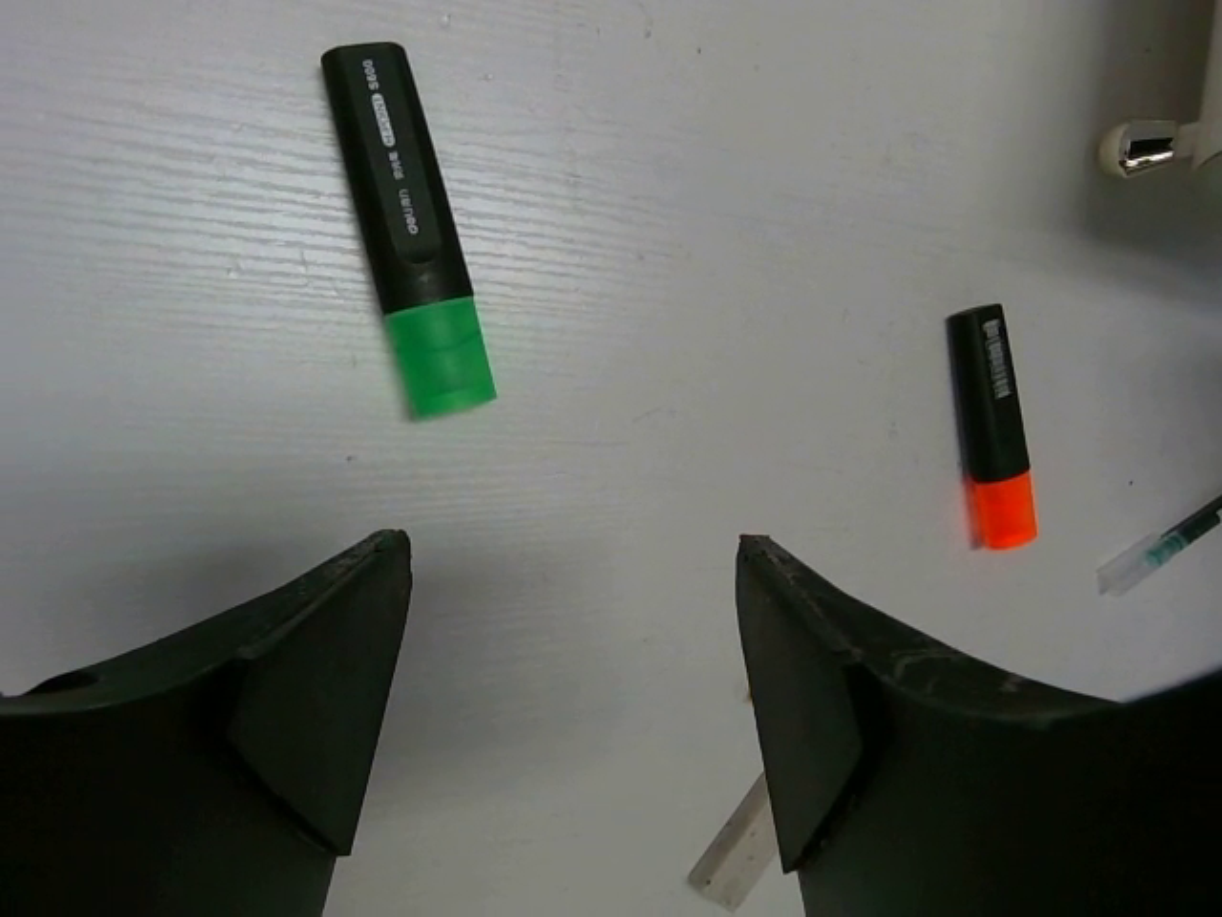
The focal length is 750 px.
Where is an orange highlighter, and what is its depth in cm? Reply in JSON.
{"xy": [982, 363], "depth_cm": 30.9}
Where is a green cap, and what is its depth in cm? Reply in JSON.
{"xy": [434, 339], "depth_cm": 21.9}
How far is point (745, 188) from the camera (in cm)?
27.0
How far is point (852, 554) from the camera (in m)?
0.310
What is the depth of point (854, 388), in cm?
30.0
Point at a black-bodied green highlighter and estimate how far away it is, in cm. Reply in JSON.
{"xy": [422, 277], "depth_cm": 21.5}
